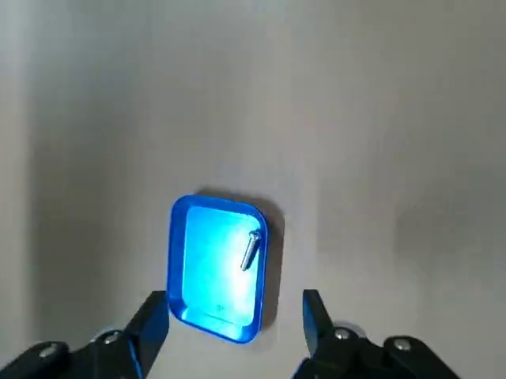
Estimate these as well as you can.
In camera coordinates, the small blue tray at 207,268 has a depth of 25 centimeters.
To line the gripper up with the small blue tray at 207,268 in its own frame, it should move 3 centimeters left and 2 centimeters down.
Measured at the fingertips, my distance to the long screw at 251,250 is 7 centimeters.
